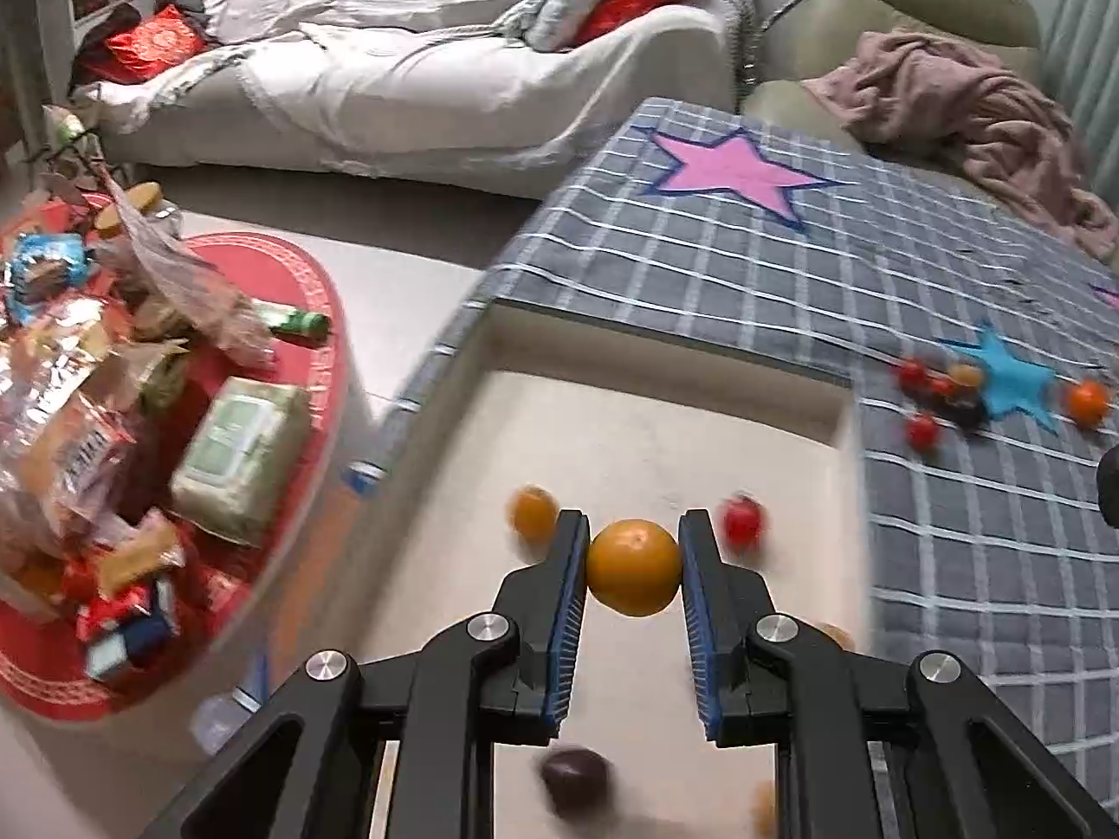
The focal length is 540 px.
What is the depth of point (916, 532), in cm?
25.3
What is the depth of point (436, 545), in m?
0.218
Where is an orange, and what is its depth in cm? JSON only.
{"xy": [630, 560], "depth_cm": 10.8}
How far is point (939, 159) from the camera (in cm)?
89.4
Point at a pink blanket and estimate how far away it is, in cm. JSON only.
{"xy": [929, 95], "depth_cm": 78.6}
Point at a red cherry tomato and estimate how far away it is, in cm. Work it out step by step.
Position in the image: (741, 521)
Edges: (743, 495), (743, 550)
Size in the image = 550 − 495 = 55 px
Real size ≈ 2.5 cm
Distance from the camera = focal length × real size / size in the image = 540 × 2.5 / 55 = 24.5 cm
